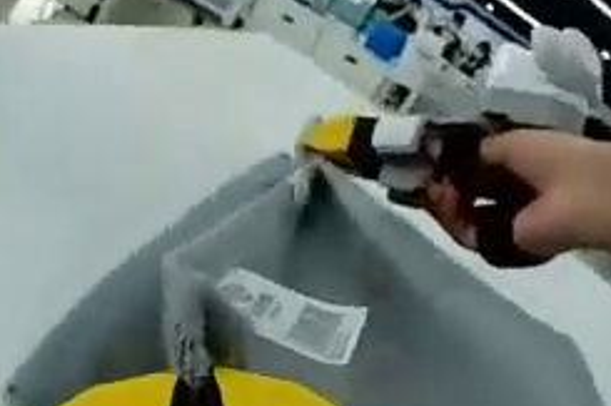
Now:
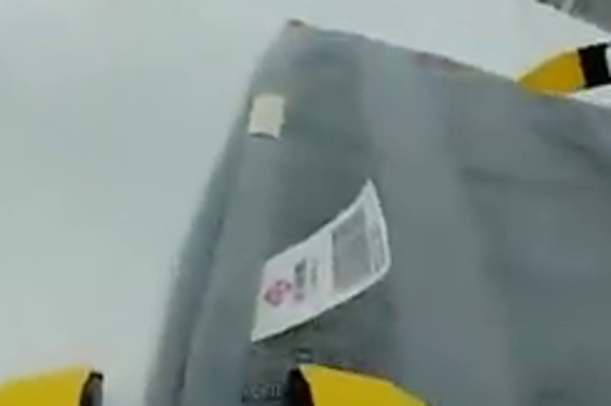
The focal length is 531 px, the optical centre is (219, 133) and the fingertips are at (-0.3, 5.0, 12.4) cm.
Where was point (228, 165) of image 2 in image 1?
[169, 239]
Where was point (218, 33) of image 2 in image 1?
[221, 140]
